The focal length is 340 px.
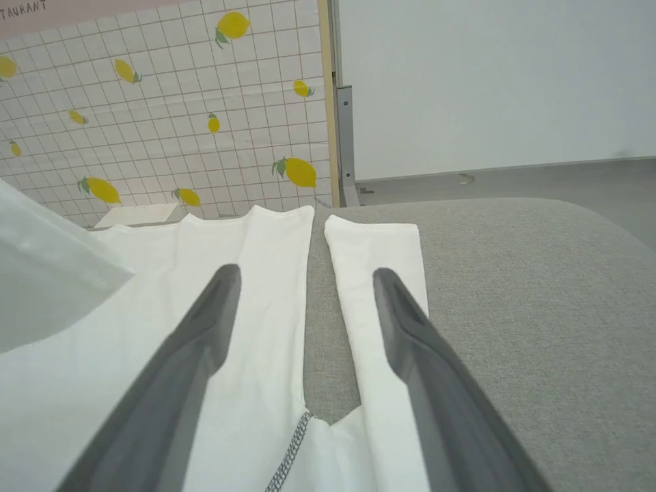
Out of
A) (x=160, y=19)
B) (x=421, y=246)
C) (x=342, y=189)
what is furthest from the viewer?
(x=342, y=189)

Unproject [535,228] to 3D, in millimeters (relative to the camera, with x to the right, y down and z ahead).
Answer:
(217, -18, 373)

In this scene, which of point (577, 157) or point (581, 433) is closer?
point (581, 433)

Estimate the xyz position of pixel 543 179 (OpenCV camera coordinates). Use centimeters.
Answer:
(69.2, -21.5, 114.7)

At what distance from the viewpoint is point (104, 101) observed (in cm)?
79.3

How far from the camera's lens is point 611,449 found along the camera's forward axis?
0.630ft

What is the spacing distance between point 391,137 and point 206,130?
541 mm

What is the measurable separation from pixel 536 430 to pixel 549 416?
14 millimetres

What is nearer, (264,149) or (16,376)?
(16,376)

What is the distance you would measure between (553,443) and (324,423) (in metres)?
0.128

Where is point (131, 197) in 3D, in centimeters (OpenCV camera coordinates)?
(-58.8, -14.5, 95.6)

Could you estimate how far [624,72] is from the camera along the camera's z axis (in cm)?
94.3

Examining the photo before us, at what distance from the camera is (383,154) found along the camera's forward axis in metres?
1.074

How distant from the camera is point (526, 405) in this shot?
21.4cm

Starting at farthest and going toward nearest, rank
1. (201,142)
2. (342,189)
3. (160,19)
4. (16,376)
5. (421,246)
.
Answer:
(342,189) → (201,142) → (160,19) → (421,246) → (16,376)

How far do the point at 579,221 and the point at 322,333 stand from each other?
0.322 meters

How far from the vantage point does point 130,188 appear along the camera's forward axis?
94.0 cm

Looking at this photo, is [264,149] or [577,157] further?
[577,157]

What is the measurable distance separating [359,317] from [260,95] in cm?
70.2

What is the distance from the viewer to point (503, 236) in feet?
1.185

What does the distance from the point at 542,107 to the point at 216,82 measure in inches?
35.28

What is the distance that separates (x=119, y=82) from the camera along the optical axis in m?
0.768

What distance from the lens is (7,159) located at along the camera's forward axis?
87.3 centimetres
